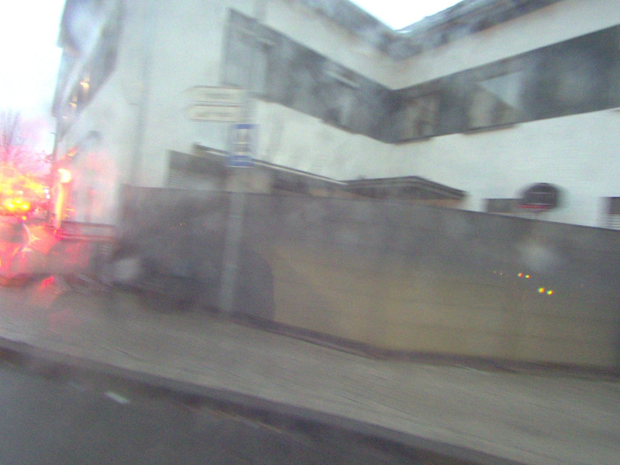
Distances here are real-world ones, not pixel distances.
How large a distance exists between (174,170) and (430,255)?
5.80m

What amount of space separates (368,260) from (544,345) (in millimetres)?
2656

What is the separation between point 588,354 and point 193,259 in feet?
19.8

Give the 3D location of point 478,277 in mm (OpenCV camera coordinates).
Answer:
(2209, 568, 5053)

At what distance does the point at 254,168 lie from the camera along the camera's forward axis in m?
5.53

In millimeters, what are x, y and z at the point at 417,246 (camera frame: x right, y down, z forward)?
(1388, 170, 4950)

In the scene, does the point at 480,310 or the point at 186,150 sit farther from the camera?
the point at 186,150

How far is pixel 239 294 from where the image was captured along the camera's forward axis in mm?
5887

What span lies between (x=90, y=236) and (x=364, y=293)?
5.09m

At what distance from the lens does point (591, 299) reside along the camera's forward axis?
528 centimetres

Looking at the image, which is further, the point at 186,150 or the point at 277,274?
the point at 186,150

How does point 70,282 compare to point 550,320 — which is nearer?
point 550,320

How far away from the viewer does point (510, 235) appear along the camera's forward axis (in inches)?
201

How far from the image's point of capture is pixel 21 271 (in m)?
6.72

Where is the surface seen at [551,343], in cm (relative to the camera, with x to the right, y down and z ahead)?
(325, 144, 519)

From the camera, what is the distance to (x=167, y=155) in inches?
319

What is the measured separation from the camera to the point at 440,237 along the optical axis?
4.99m

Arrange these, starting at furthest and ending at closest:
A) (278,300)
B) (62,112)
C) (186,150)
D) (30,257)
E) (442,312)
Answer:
1. (62,112)
2. (186,150)
3. (30,257)
4. (278,300)
5. (442,312)

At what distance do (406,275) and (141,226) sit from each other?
5034mm

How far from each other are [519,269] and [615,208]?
424cm

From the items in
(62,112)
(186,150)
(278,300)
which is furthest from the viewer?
(62,112)

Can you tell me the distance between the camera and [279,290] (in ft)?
18.4

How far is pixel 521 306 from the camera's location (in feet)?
16.8
